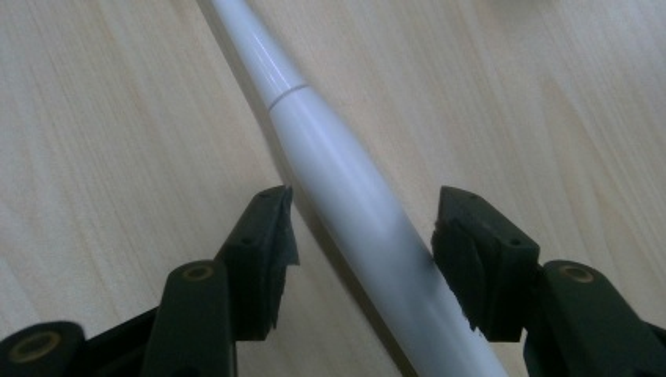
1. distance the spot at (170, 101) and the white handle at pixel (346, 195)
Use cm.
About 7.2 centimetres.
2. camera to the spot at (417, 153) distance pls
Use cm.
About 13.6 centimetres.
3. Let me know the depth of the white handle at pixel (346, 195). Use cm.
About 11.2 centimetres.
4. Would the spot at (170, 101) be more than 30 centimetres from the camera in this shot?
Nope.
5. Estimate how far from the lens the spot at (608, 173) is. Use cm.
About 14.9 centimetres.
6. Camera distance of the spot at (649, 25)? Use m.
About 0.155 metres.
